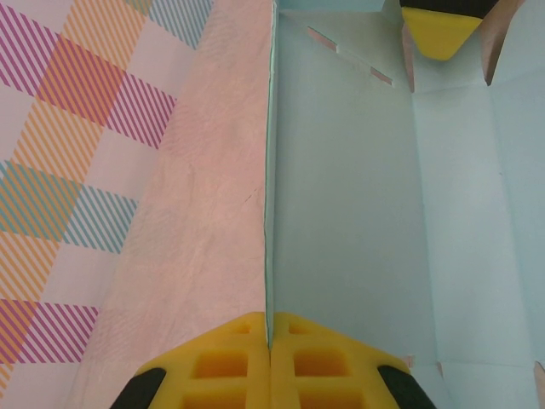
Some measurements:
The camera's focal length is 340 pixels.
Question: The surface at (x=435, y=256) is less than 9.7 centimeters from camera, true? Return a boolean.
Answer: False

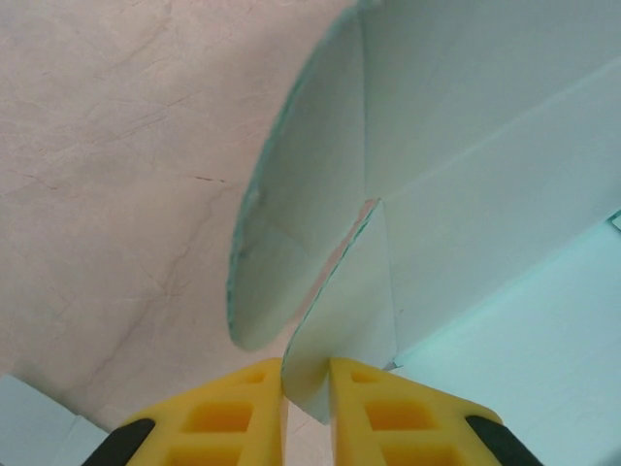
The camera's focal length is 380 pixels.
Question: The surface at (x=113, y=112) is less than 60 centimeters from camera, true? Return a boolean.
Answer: True

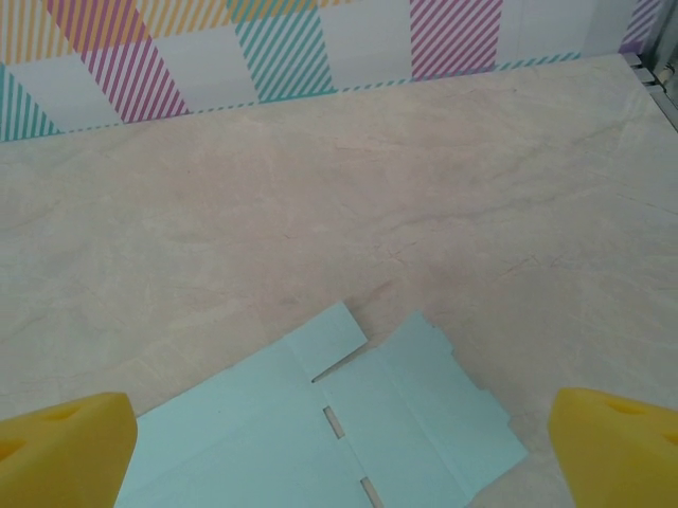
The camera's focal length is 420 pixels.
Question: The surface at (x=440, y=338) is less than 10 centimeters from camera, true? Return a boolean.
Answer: False

